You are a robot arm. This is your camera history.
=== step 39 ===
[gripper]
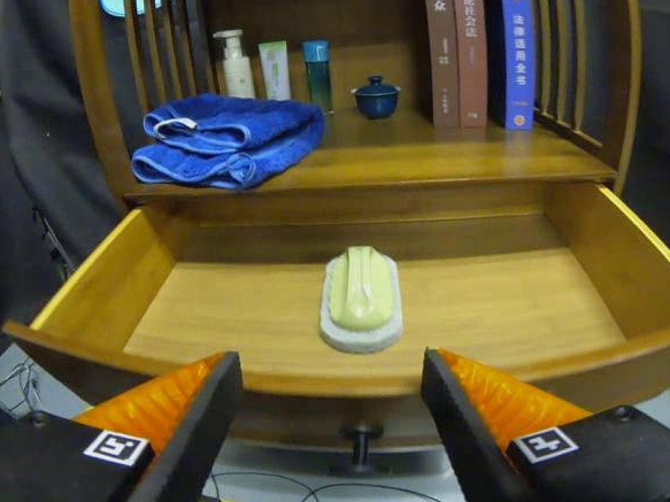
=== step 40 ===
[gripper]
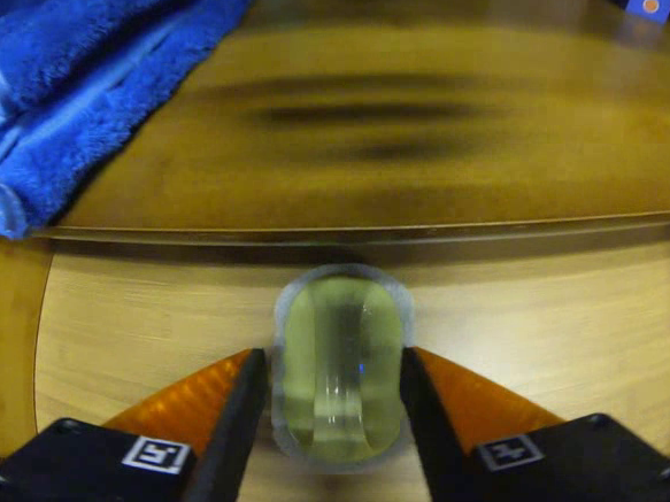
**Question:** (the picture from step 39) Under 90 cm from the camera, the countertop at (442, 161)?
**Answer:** yes

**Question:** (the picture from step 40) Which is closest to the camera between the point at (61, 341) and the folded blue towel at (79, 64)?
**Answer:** the folded blue towel at (79, 64)

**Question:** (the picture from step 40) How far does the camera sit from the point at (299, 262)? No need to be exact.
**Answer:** 22 cm

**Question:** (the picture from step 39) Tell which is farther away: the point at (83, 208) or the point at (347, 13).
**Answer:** the point at (83, 208)

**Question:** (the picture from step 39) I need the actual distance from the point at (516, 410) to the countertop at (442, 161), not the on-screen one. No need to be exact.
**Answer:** 32 cm

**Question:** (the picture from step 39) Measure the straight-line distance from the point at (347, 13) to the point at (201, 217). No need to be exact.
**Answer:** 44 cm

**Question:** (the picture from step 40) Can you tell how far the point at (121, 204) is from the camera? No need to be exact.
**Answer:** 11 cm

